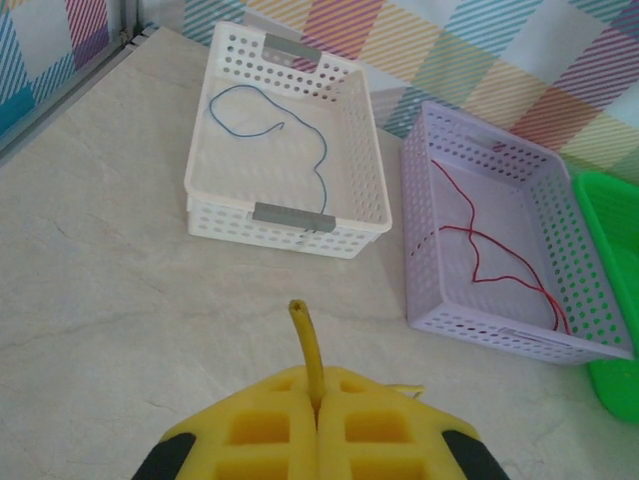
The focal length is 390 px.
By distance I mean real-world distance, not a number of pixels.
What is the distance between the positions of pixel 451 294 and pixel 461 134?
260 millimetres

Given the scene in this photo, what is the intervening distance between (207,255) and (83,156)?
17.6 centimetres

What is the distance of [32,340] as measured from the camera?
1.033ft

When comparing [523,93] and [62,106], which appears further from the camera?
[523,93]

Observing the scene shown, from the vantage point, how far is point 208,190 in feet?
1.474

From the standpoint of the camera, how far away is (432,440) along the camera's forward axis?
61 millimetres

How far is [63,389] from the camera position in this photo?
11.98 inches

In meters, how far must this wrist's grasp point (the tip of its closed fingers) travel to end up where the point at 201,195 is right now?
0.283

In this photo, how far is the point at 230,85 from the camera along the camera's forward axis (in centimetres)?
55.8

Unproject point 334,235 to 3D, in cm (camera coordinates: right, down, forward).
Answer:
(2.2, -0.6, 41.3)

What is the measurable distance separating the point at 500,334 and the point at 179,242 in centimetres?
35.6

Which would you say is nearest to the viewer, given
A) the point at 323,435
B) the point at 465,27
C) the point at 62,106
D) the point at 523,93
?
the point at 323,435

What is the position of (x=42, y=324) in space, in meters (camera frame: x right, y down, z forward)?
(-0.226, 0.069, 0.323)

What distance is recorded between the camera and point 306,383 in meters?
0.081

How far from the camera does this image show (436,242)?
0.416m

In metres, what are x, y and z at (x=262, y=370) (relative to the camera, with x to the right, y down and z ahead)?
(-0.048, 0.120, 0.364)

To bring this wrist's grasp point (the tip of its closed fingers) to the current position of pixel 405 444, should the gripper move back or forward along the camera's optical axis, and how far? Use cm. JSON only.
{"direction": "back", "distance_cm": 3.2}

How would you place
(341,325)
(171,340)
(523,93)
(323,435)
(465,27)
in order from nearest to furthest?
(323,435), (171,340), (341,325), (465,27), (523,93)

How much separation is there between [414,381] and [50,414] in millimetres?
327

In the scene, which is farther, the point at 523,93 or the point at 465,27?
the point at 523,93

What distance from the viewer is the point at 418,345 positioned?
0.436m

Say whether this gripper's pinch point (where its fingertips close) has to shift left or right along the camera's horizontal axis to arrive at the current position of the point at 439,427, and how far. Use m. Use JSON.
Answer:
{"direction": "right", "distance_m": 0.020}

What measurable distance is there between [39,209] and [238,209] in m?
0.197

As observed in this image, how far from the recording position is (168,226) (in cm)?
41.1

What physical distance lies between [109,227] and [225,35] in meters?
0.295

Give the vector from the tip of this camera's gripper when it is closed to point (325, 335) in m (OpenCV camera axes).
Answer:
(0.012, 0.062, 0.311)
